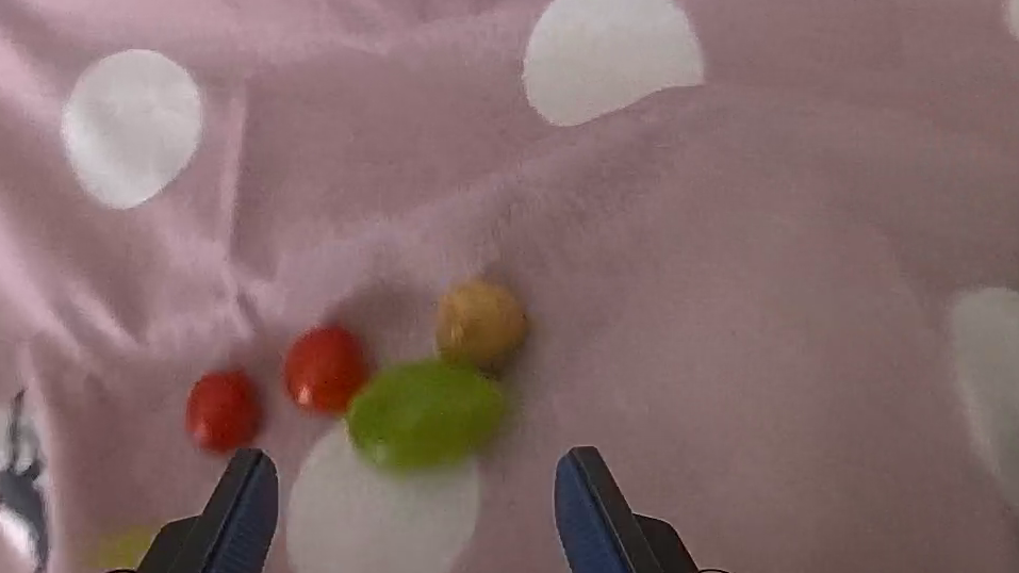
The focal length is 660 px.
open gripper how much for the green mango seen at [425, 415]?
3.0 centimetres
How far does the camera sit from the tomato seen at [325, 372]?
20.7 centimetres
distance the tomato seen at [325, 372] and the green mango seen at [425, 415]
4.7 centimetres
length the green mango seen at [425, 415] please
4.5 centimetres
